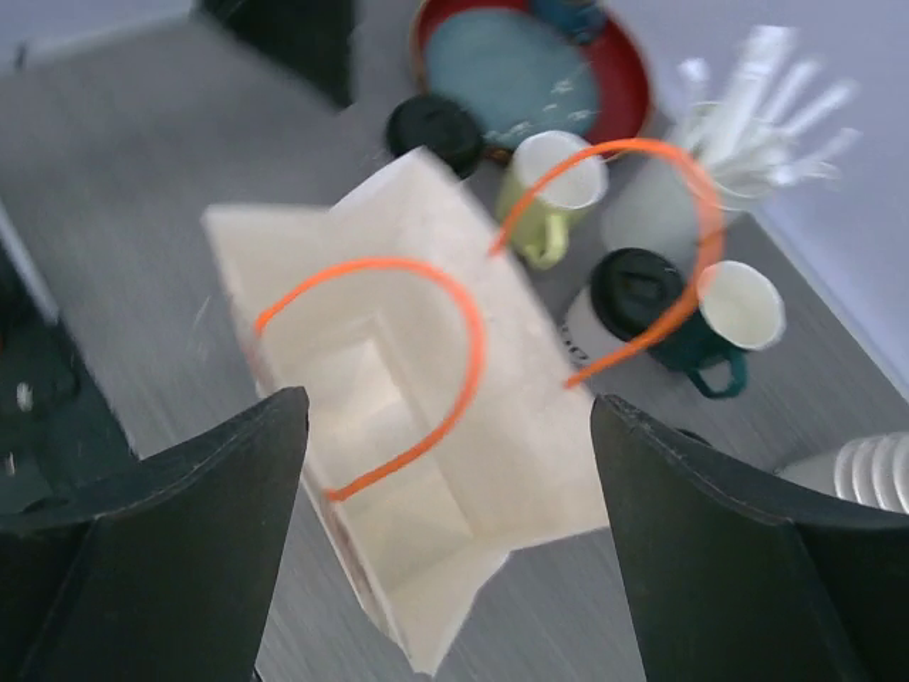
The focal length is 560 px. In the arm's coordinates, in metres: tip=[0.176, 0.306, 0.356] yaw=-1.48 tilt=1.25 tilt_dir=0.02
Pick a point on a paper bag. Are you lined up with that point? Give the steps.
Paper bag: pixel (374, 341)
Where the gripper would land if it went straight down: (360, 504)
Offset right in the picture ≈ 0.001 m
Offset up in the picture ≈ 0.137 m
Picture right, in the arm's axes = (cos(yaw), sin(yaw)) = (cos(-1.48), sin(-1.48)) = (0.091, -0.996)
Picture up, in the arm's axes = (-sin(yaw), cos(yaw)) = (0.996, 0.091)
Move = offset right × picture right + offset up × picture up = 0.001 × (0.091, -0.996) + 0.137 × (0.996, 0.091) = (0.137, 0.011) m
New position = tip + move = (0.176, 0.306) + (0.137, 0.011) = (0.313, 0.317) m
Distance to move = √(0.137² + 0.011²) = 0.137 m
Lined up (within 0.02 m)? 0.137 ≥ 0.02, so no
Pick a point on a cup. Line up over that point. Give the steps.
Cup: pixel (736, 320)
Where the gripper would land if it went straight down: (360, 504)
Offset right in the picture ≈ 0.305 m
Offset up in the picture ≈ 0.153 m
Picture right, in the arm's axes = (cos(yaw), sin(yaw)) = (cos(-1.48), sin(-1.48)) = (0.091, -0.996)
Picture up, in the arm's axes = (-sin(yaw), cos(yaw)) = (0.996, 0.091)
Move = offset right × picture right + offset up × picture up = 0.305 × (0.091, -0.996) + 0.153 × (0.996, 0.091) = (0.180, -0.290) m
New position = tip + move = (0.176, 0.306) + (0.180, -0.290) = (0.356, 0.016) m
Distance to move = √(0.180² + (-0.290)²) = 0.341 m
Lined up already (within 0.02 m)? 0.341 ≥ 0.02, so no
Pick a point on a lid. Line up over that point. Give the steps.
Lid: pixel (431, 121)
Where the gripper would land if it went straight down: (360, 504)
Offset right in the picture ≈ 0.029 m
Offset up in the picture ≈ 0.301 m
Picture right, in the arm's axes = (cos(yaw), sin(yaw)) = (cos(-1.48), sin(-1.48)) = (0.091, -0.996)
Picture up, in the arm's axes = (-sin(yaw), cos(yaw)) = (0.996, 0.091)
Move = offset right × picture right + offset up × picture up = 0.029 × (0.091, -0.996) + 0.301 × (0.996, 0.091) = (0.302, -0.001) m
New position = tip + move = (0.176, 0.306) + (0.302, -0.001) = (0.478, 0.305) m
Distance to move = √(0.302² + (-0.001)²) = 0.302 m
Lined up already (within 0.02 m)? 0.302 ≥ 0.02, so no
